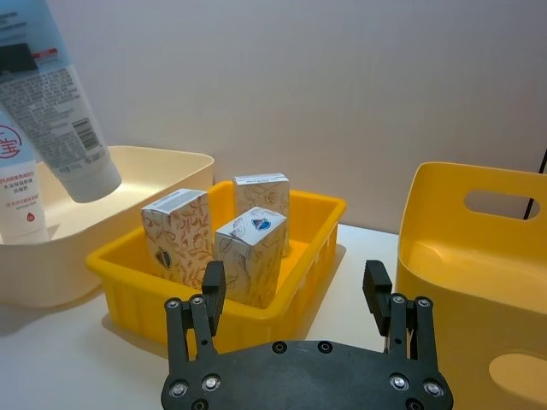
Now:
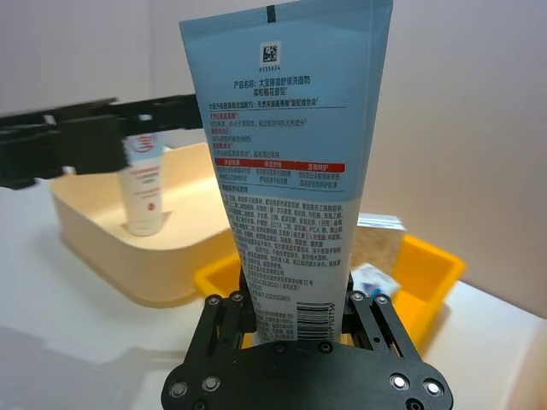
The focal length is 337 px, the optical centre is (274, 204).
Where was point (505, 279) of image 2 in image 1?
[382, 214]
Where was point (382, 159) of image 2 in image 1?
[262, 132]
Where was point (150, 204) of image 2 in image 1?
[29, 214]
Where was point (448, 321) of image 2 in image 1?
[342, 259]
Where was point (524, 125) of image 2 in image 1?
[364, 80]
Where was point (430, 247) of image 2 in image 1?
[315, 195]
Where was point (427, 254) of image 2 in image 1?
[314, 201]
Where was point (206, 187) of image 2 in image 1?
hidden
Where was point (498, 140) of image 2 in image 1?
[349, 96]
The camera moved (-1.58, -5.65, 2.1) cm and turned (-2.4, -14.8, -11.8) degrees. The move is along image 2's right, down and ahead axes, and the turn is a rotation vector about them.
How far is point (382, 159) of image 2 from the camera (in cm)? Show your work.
Match in image 1: (262, 132)
Lens distortion: small
Without the rotation = (262, 132) rotated by (2.4, 14.8, 11.8) degrees = (367, 123)
Shift in y = 123 − 159 = -36 px
Pixels from centre = 123 − 204 = -81 px
Depth = (focal length × move down − pixels from centre × move ahead) ÷ shift = (337 × (-5.65) − (-81) × 2.1) ÷ (-36) = (-1904.05 − (-170.1)) ÷ (-36) = -1733.95 ÷ (-36) = 48.2 cm
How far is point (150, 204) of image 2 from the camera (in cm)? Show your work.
Match in image 1: (29, 214)
Lens distortion: small
Without the rotation = (29, 214) rotated by (2.4, 14.8, 11.8) degrees = (146, 164)
Shift in y = 164 − 204 = -40 px
Pixels from centre = 164 − 204 = -40 px
Depth = (focal length × move down − pixels from centre × move ahead) ÷ shift = (337 × (-5.65) − (-40) × 2.1) ÷ (-40) = (-1904.05 − (-84)) ÷ (-40) = -1820.05 ÷ (-40) = 45.5 cm
